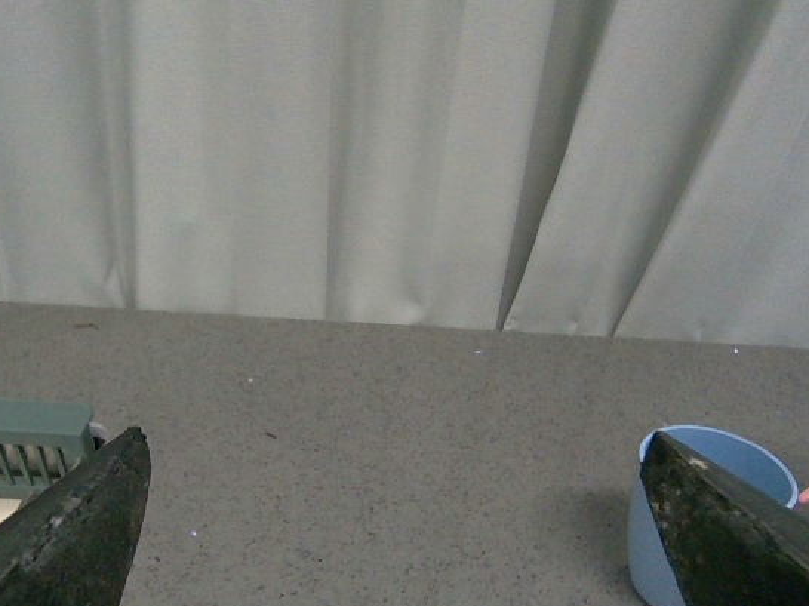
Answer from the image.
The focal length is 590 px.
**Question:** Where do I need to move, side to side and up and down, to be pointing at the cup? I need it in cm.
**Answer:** 23.3 centimeters to the right, 17.3 centimeters down

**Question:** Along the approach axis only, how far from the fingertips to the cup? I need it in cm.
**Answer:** 20.0 centimeters

